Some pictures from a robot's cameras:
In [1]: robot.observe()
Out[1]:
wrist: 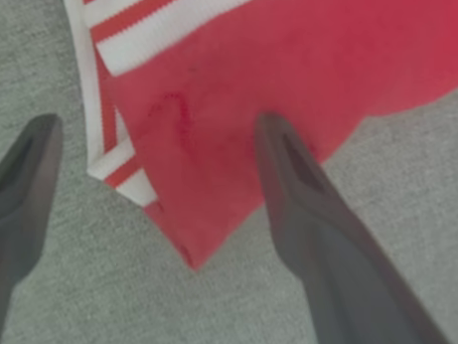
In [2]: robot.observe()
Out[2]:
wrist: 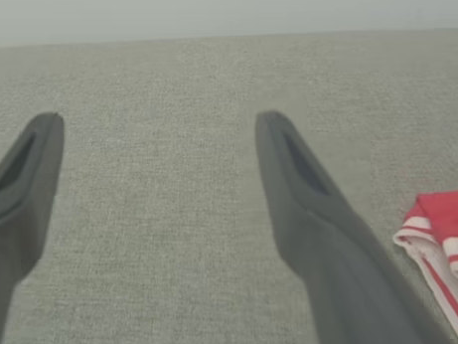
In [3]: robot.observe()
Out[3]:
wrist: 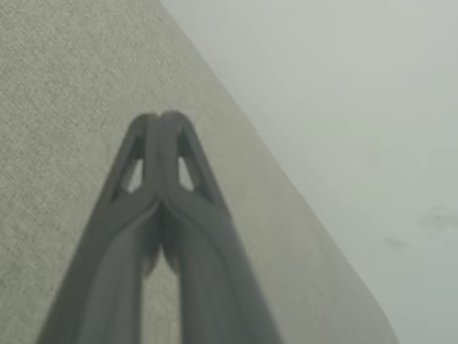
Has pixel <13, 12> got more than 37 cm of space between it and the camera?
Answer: No
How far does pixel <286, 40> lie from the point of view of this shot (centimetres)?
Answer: 68.5 cm
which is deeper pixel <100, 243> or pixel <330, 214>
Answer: Pixel <330, 214>
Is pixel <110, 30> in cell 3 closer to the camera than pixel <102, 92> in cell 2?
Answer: Yes
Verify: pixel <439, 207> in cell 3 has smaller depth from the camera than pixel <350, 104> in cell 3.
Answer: No
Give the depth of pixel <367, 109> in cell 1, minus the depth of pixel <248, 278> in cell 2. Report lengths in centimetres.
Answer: -10.6 cm
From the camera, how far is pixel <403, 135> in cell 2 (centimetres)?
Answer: 32.2 cm
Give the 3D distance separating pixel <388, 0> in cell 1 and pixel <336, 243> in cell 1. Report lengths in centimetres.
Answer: 7.8 cm
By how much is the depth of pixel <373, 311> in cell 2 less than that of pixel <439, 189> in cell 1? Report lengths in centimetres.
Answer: 9.3 cm
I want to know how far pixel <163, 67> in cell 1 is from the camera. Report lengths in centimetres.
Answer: 11.4 cm
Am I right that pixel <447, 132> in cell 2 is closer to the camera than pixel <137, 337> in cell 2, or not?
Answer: No
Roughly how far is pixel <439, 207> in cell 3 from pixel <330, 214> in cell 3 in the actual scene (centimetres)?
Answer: 18.3 cm
